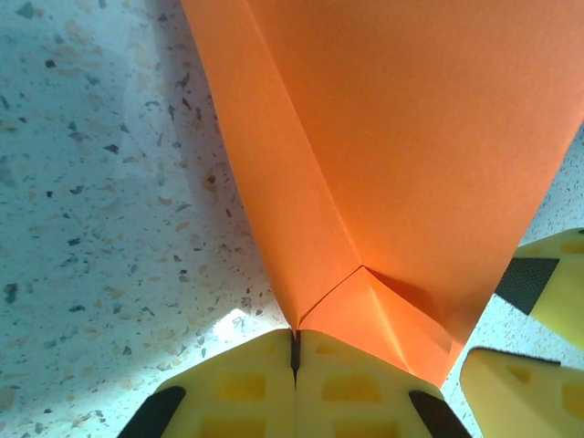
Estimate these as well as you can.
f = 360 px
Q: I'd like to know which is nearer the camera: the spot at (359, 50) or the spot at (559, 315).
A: The spot at (359, 50)
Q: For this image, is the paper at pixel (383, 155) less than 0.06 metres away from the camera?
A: No
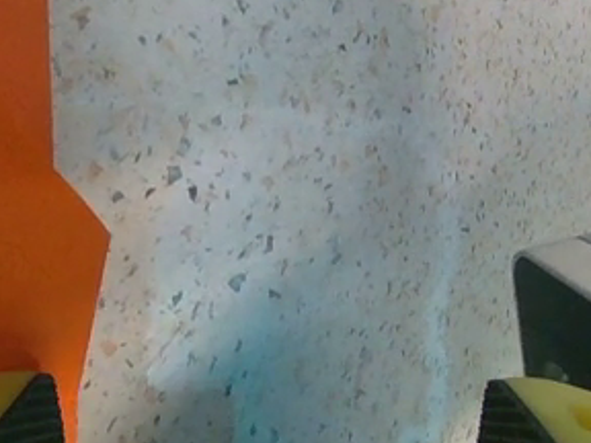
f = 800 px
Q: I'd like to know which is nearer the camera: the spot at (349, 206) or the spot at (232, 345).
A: The spot at (232, 345)
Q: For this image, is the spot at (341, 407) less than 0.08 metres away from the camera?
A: No
